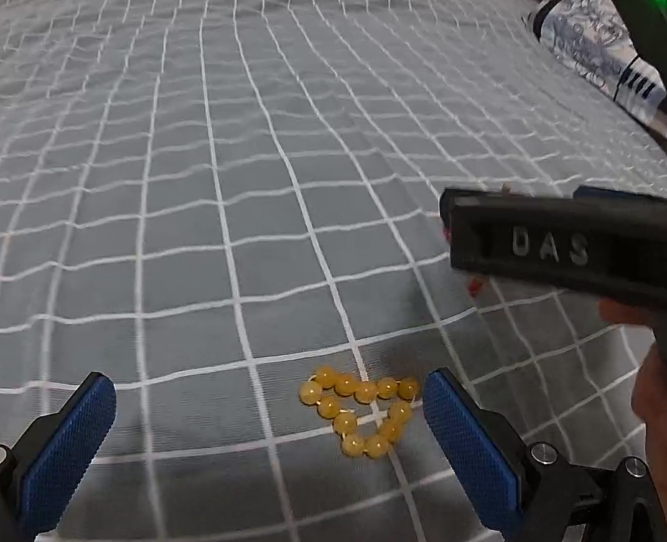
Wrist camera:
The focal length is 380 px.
What's the range from the camera to pixel (50, 126)? (Unit: inches)
=> 10.7
Compared with pixel (107, 91), is pixel (473, 318) closer to the camera?
=> Yes
Camera distance of pixel (551, 396)? (Unit: inches)
=> 7.0
Estimate the depth separation of pixel (172, 25) relative to pixel (278, 134). (Unit: inches)
=> 6.6
At what distance from the camera does pixel (322, 101) appear? (Unit: inches)
=> 13.3
how far is it pixel (172, 25) to pixel (50, 126)
(Unit: inches)
=> 11.7
